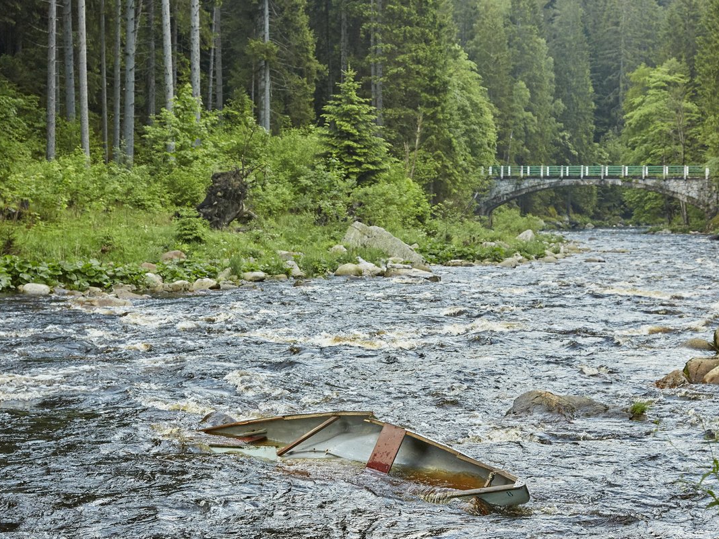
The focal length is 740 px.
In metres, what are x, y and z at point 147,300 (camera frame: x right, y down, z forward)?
(-3.98, 0.59, 13.93)

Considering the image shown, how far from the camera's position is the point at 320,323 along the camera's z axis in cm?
1211

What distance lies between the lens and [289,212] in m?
25.9

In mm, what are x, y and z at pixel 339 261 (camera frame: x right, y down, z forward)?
(-564, -216, 20696)

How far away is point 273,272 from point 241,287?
82.8 inches

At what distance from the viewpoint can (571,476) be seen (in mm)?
5376

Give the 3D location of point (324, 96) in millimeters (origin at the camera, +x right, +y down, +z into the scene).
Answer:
(-2436, -12045, 51617)

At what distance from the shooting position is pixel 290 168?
29.2 metres

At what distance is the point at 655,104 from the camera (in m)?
59.2

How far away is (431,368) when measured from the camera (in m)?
8.97

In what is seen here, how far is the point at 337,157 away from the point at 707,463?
2350 cm

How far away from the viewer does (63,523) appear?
4.32 m

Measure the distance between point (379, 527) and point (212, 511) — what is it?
3.45 ft

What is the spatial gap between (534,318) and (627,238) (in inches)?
1361

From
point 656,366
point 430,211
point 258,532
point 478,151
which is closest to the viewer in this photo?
point 258,532

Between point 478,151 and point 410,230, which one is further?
point 478,151

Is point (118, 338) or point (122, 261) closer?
point (118, 338)

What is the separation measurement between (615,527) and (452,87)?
4358 cm

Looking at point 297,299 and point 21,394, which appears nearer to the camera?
point 21,394

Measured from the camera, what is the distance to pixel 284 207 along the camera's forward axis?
25484 mm

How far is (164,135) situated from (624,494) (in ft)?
74.0

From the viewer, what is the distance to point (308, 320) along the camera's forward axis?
1236 centimetres

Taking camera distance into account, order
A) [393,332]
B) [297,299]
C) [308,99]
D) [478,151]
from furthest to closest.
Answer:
[478,151] > [308,99] > [297,299] > [393,332]
